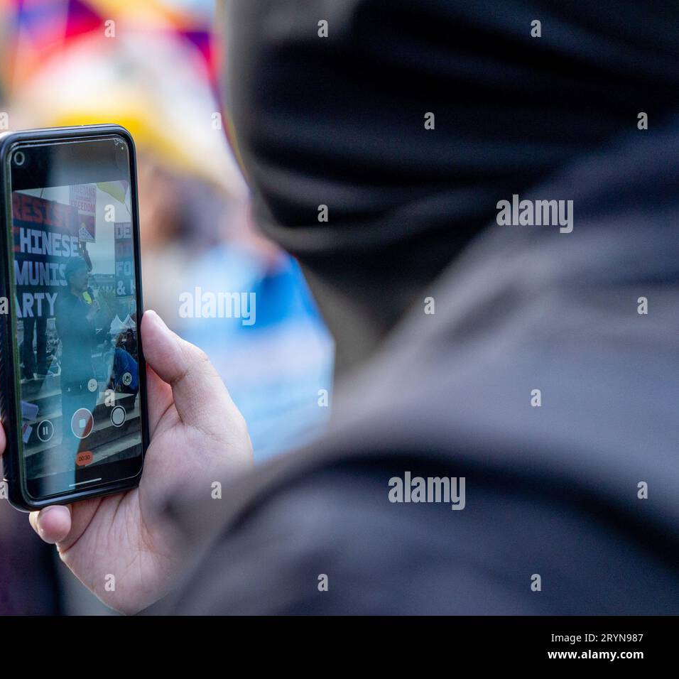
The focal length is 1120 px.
### Give me the depth of the smartphone @ (67, 313).
A: 314.0 cm B: 166.5 cm C: 88.3 cm D: 46.8 cm
D

